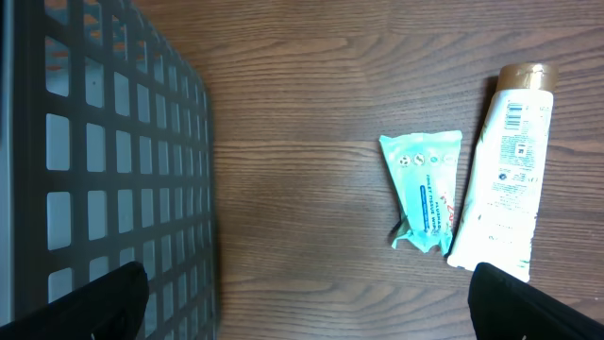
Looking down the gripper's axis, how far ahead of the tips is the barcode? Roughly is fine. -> ~9 inches
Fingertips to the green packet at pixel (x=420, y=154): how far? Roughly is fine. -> ~10 inches
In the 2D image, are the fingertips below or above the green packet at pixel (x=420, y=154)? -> below
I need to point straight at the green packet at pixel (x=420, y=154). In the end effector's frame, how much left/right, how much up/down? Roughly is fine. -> 5 inches to the right; 2 inches down
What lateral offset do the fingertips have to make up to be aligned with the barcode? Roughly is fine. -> 8 inches to the right
